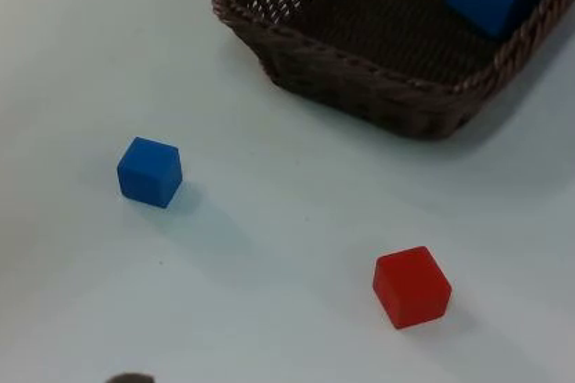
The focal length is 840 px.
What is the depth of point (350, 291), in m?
0.47
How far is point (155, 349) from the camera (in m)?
0.45
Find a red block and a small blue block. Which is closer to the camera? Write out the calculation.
Red block: at (412, 285), depth ≈ 44.0 cm
Small blue block: at (148, 173), depth ≈ 49.6 cm
Depths: 44.0 < 49.6
Closer: red block
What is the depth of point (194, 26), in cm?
62.9
